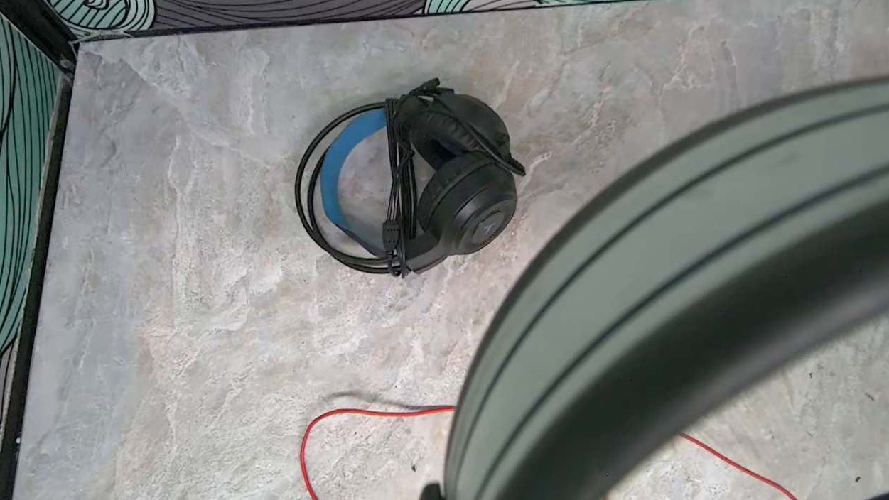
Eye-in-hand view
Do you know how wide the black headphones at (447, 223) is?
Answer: about 23.0 cm
